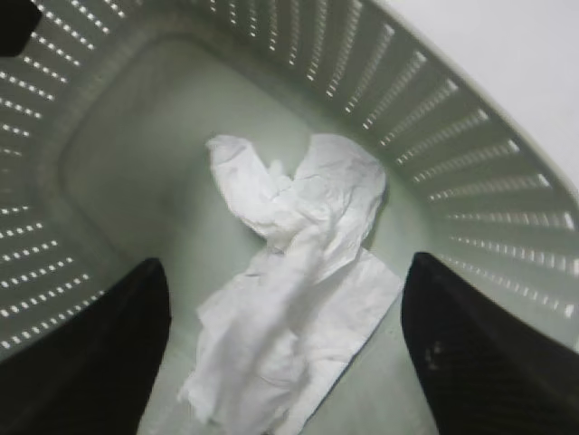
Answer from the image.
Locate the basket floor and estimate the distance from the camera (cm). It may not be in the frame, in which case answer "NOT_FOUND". (118, 154), 26.7 centimetres
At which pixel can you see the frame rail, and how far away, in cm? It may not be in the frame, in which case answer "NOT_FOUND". NOT_FOUND
